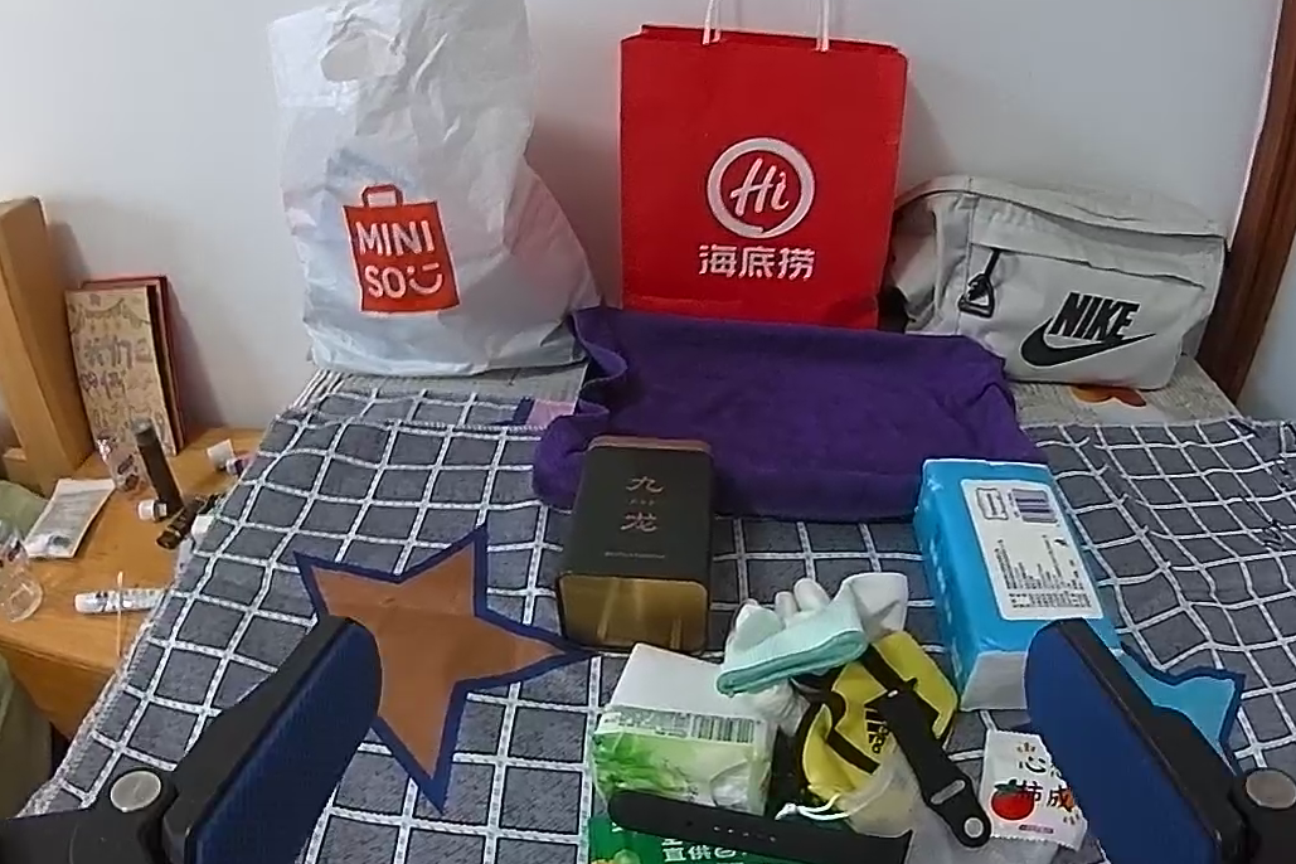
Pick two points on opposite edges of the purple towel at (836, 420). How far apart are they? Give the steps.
True size ≈ 33.8 cm
Opposite edges: (576, 406), (1022, 431)
Apparent size = √((1022 - 576)² + (431 - 406)²) = 447 px
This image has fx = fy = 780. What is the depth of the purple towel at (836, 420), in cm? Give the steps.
Distance from the camera = focal length · true size / apparent size = 780 · 33.8 / 447 = 59.0 cm
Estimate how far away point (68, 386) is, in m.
0.722
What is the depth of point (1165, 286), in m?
0.643
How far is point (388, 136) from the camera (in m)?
0.487
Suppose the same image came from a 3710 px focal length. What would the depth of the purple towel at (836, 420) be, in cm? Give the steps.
Distance from the camera = focal length · true size / apparent size = 3710 · 33.8 / 447 = 280.5 cm
